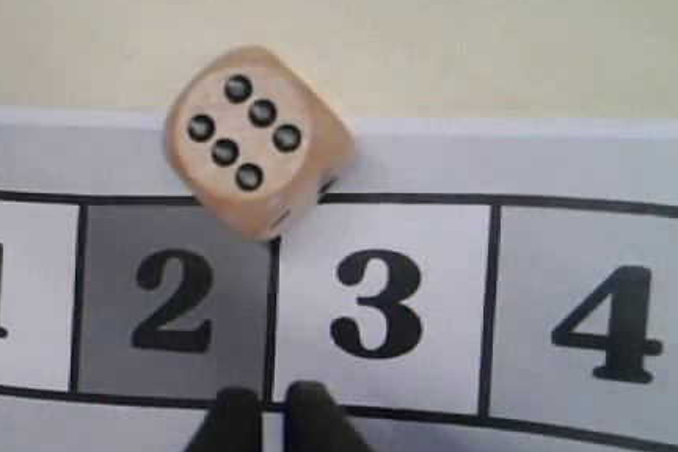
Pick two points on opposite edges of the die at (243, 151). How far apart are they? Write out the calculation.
Physical size ~ 2.9 cm
Endpoints: (198, 197), (309, 86)
Apparent size = sqrt((309 - 198)**2 + (197 - 86)**2) = 157 px
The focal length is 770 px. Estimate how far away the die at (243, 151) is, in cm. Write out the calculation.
Distance = focal length * physical size / apparent size = 770 * 2.9 / 157 = 14.2 cm
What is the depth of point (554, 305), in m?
0.157
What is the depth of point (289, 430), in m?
0.103
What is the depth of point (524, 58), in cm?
15.9
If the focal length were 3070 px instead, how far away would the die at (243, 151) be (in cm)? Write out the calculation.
Distance = focal length * physical size / apparent size = 3070 * 2.9 / 157 = 56.7 cm
